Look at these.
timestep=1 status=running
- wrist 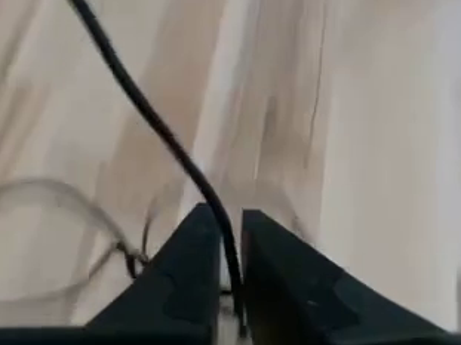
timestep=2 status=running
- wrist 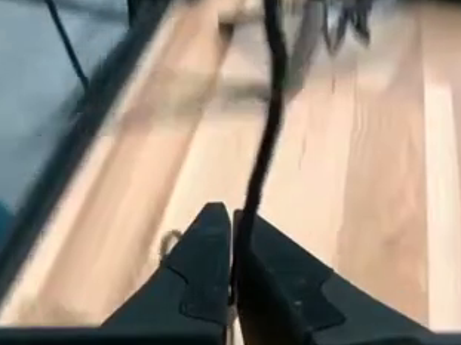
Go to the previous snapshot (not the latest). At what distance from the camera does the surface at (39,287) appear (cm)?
25.9 centimetres

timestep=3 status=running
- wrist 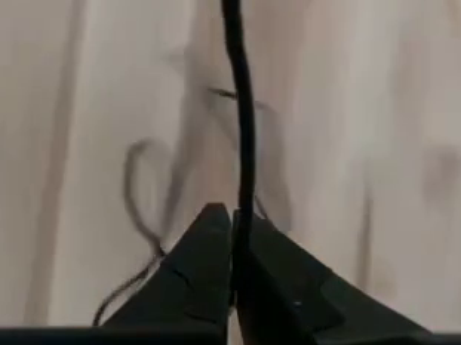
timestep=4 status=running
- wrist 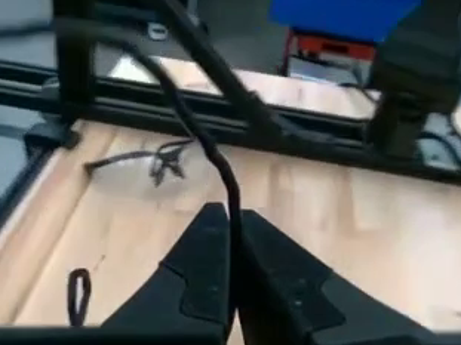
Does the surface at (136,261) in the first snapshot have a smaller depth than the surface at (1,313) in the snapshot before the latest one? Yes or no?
no

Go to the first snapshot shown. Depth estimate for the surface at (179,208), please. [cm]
29.3 centimetres

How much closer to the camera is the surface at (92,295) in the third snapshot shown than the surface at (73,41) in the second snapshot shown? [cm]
120.8 centimetres

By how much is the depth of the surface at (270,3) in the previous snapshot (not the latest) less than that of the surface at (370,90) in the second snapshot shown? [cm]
8.7 centimetres

